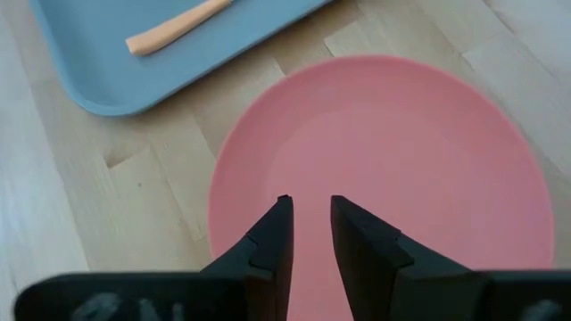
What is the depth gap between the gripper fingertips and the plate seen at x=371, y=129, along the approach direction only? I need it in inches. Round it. 6 in.
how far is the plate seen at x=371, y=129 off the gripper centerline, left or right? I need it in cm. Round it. Right by 6 cm.
